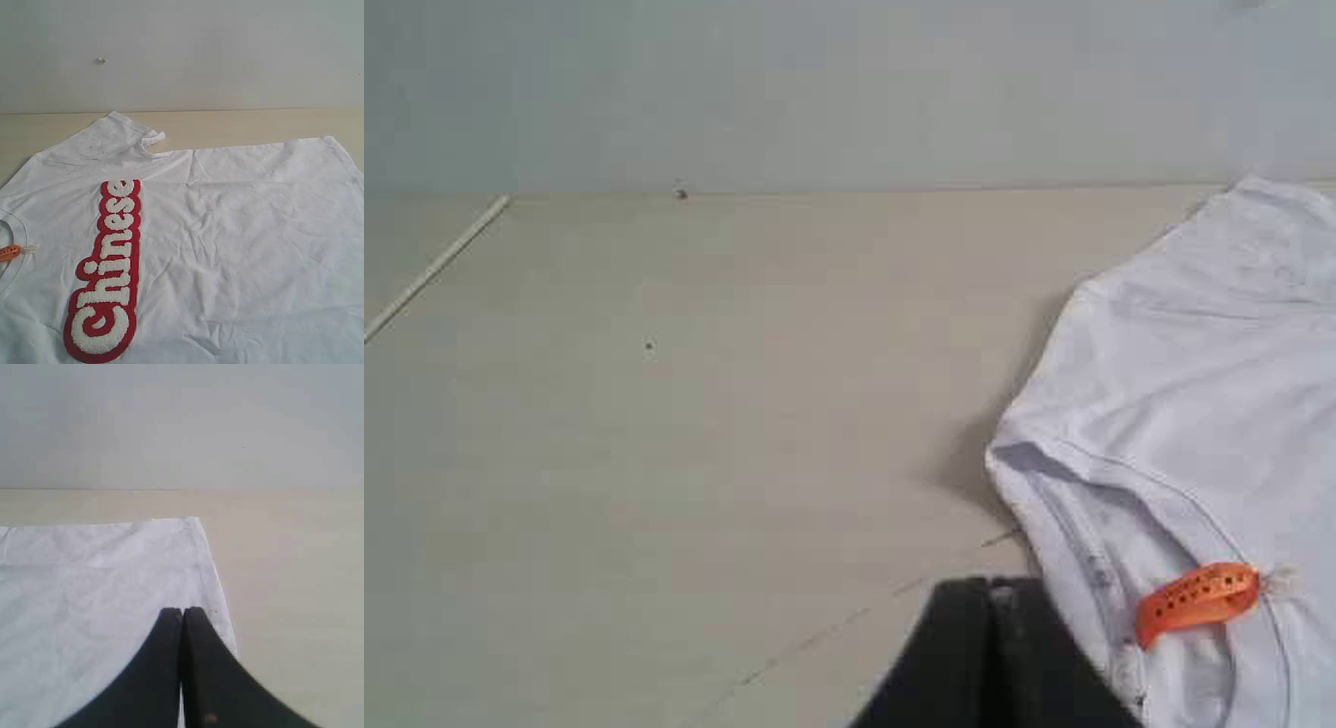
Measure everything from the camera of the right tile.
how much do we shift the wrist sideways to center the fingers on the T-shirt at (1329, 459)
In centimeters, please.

right 14.9 cm

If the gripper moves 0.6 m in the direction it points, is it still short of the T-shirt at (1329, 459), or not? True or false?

false

